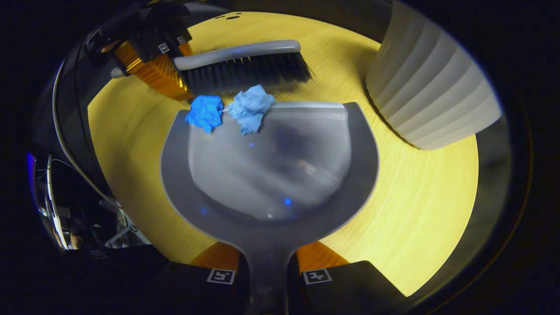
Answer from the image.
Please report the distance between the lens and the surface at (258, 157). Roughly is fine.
~6 inches.
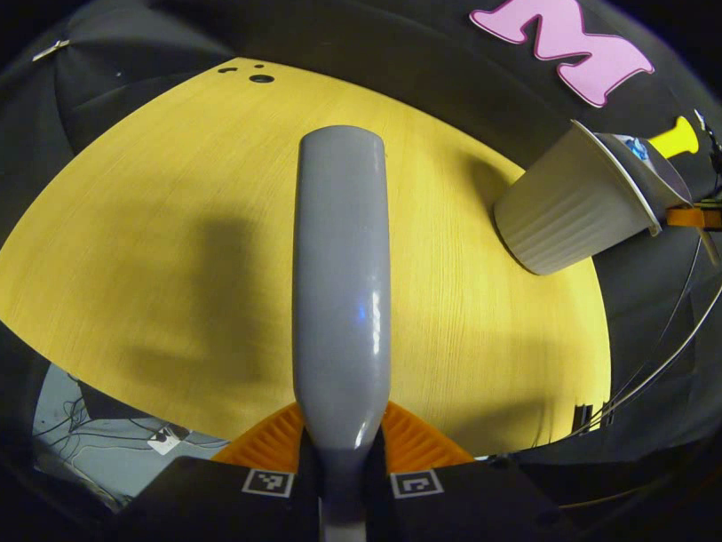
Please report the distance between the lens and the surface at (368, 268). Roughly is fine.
~4 inches.
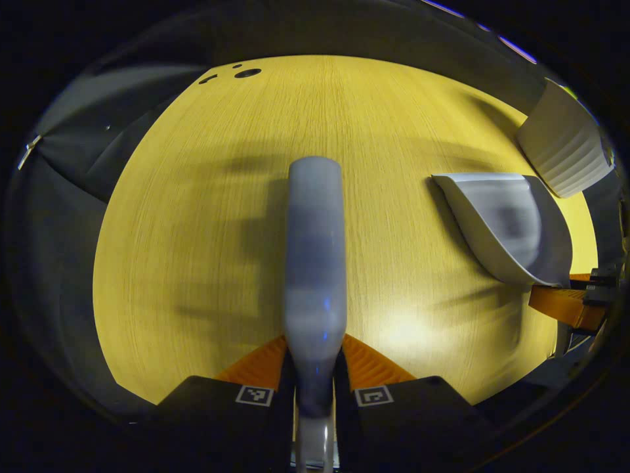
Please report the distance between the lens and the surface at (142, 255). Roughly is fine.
~7 inches.
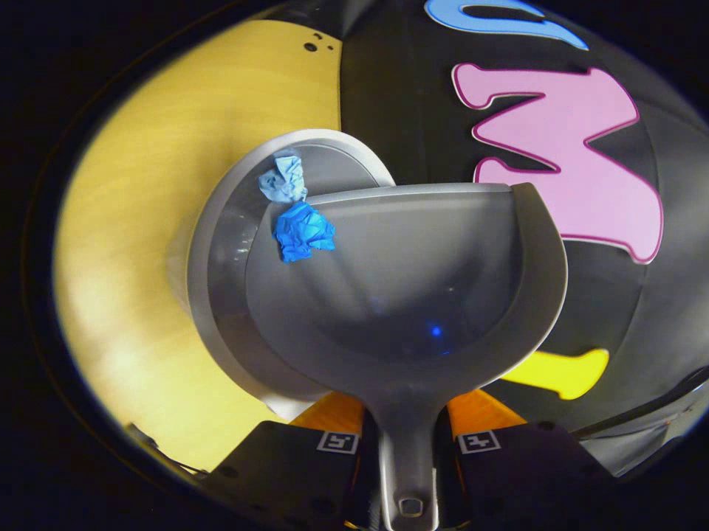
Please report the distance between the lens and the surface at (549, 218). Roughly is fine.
~5 inches.
